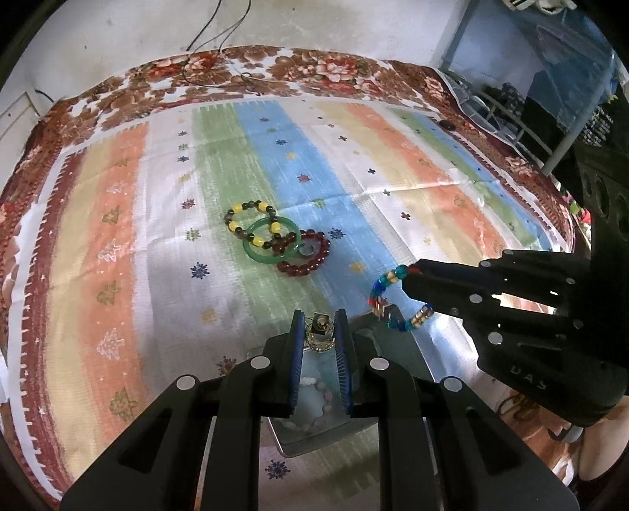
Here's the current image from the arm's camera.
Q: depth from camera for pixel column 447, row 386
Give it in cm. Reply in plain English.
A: Roughly 6.3 cm from the viewpoint.
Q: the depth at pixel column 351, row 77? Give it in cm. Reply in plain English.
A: Roughly 75.5 cm.
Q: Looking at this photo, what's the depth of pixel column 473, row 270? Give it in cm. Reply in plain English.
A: I'd estimate 12.3 cm.
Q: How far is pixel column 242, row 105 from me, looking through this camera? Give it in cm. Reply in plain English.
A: Pixel column 242, row 105 sits about 50.6 cm away.
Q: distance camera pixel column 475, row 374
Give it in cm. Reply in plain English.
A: Roughly 25.2 cm from the viewpoint.
